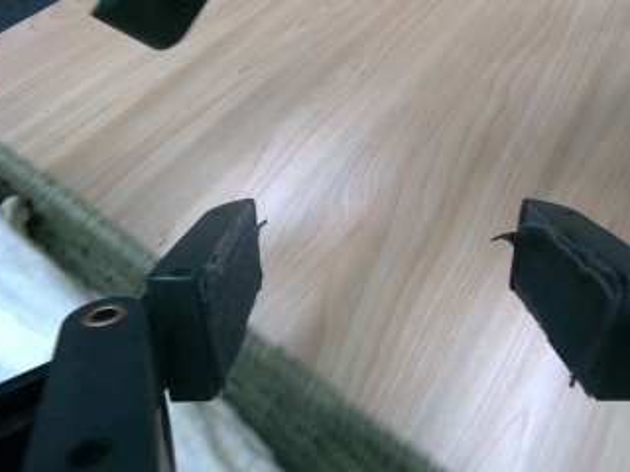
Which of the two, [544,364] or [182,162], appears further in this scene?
[182,162]

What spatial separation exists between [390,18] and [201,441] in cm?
36.9

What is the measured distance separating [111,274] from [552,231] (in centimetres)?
23.5

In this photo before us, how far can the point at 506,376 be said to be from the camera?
22.6 centimetres

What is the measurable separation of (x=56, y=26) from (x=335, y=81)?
0.24 metres

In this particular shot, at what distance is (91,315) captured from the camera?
7.2 centimetres

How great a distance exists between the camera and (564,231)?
0.275ft

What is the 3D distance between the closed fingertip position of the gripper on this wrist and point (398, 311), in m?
0.14

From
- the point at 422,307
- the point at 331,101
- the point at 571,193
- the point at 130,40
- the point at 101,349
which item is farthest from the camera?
the point at 130,40

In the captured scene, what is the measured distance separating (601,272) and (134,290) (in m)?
0.23

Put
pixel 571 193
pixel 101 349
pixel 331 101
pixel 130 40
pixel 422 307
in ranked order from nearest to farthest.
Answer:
1. pixel 101 349
2. pixel 422 307
3. pixel 571 193
4. pixel 331 101
5. pixel 130 40

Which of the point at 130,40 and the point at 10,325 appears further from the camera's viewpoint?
the point at 130,40

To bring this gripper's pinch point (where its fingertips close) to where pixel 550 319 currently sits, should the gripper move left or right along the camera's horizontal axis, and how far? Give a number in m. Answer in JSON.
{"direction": "right", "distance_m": 0.029}

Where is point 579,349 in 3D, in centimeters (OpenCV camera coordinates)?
(5.1, 2.2, 7.7)

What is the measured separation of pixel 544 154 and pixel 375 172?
13.0 cm

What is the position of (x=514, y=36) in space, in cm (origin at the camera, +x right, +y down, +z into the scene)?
(18.4, -18.4, 37.4)

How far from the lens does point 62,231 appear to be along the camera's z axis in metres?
0.26

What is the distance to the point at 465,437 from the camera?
21.2 centimetres

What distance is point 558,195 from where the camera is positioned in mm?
285

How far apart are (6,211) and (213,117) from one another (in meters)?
0.14

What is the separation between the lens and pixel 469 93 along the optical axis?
0.34 m

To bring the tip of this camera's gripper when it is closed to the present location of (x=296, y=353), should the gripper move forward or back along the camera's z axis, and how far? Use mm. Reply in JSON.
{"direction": "forward", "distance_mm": 125}

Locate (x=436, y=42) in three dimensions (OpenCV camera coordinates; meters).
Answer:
(0.108, -0.172, 0.368)

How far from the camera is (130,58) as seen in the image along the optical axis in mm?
357

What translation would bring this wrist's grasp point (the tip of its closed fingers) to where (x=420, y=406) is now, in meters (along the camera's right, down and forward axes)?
(0.035, 0.083, 0.109)

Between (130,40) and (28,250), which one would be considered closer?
(28,250)

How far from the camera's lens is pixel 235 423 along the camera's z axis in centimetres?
20.8
